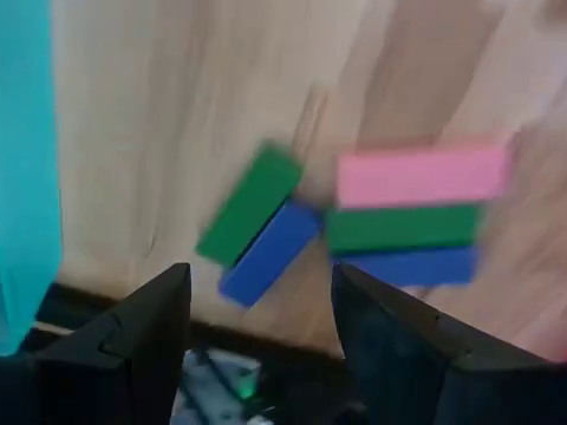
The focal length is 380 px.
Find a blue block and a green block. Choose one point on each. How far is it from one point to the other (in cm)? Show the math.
Blue block: at (272, 249), depth ≈ 21.7 cm
Green block: at (249, 203), depth ≈ 20.9 cm
Difference across the image ≈ 2.9 cm
Depth difference = 21.7 − 20.9 = 0.8 cm
Straight-line distance = √(difference across the image² + depth difference²) = √(2.9² + 0.8²) = 3.0 cm
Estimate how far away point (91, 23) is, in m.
0.176
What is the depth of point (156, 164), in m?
0.211
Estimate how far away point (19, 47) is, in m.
0.160
